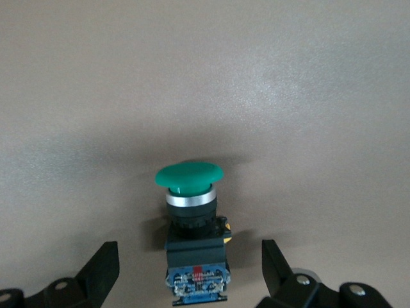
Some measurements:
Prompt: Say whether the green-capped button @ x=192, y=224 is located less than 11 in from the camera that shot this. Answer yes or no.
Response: yes

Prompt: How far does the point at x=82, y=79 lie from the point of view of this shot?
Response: Somewhere near 6.0 in.

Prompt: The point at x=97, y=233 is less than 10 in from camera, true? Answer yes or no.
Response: yes

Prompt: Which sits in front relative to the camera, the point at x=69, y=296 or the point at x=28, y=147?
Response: The point at x=69, y=296 is the nearer one.

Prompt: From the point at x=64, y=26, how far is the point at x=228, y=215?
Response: The distance is about 6.2 in.

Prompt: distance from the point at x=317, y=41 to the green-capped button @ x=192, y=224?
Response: Roughly 5.3 in.

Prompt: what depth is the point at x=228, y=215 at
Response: About 6.6 in from the camera.

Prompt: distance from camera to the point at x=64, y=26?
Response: About 5.9 in from the camera.

